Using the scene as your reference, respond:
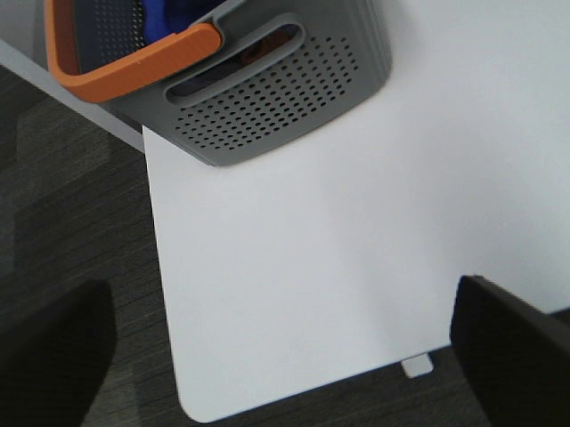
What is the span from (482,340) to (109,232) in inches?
58.76

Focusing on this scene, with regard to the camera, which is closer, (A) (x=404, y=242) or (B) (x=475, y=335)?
(B) (x=475, y=335)

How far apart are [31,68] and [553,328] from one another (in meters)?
0.557

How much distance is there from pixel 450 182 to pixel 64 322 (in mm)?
347

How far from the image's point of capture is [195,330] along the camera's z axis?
1.436 ft

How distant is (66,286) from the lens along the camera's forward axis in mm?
1471

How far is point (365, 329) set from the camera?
1.214 feet

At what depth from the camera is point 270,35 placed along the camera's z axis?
0.334 metres

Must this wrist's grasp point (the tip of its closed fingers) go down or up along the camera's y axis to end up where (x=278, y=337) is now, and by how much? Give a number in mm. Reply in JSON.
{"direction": "down", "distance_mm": 99}

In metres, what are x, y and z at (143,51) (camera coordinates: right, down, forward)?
(-0.096, -0.099, 0.305)

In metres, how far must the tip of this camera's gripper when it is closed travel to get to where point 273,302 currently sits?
0.300

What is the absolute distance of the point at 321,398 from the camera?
3.418 feet

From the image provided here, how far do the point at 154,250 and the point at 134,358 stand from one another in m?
0.312

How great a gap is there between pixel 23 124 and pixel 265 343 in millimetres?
1871

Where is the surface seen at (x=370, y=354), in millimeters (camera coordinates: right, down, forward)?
(71, 132, 362)

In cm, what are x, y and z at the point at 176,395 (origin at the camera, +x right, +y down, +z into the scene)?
(-28.2, 53.3, 117.3)

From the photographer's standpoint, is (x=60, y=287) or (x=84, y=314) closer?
(x=84, y=314)

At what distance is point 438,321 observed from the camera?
1.145 feet

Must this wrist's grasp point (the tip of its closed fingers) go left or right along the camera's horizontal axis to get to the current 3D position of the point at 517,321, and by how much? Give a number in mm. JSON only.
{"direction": "right", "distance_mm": 49}

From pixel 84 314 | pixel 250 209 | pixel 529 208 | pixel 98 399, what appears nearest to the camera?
pixel 84 314

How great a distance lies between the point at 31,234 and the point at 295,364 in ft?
5.100

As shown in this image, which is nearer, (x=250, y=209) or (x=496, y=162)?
(x=496, y=162)

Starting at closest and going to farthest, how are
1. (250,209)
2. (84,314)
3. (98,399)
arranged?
(84,314), (250,209), (98,399)

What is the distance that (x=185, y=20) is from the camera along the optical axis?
0.490m

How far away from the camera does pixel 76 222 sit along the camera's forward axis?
154.5cm

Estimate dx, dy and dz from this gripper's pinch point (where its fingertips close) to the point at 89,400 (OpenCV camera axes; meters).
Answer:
(-0.046, 0.018, -0.015)

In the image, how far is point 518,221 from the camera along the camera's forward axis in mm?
349
